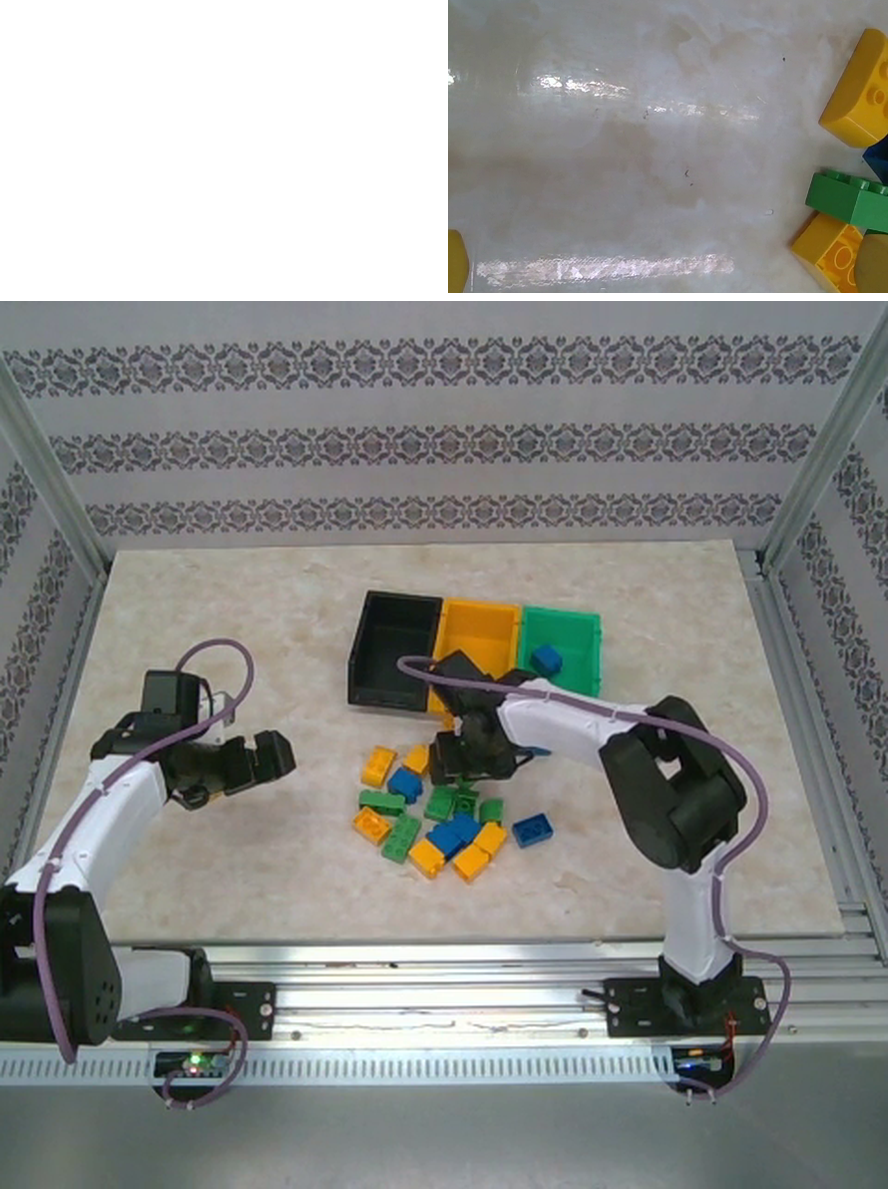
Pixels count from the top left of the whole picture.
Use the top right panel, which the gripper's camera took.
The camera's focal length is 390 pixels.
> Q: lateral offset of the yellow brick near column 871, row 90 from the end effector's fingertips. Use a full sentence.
Laterally, the yellow brick near column 871, row 90 lies away from the gripper tips by 11.1 centimetres right.
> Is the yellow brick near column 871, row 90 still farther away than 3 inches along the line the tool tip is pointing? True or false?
True
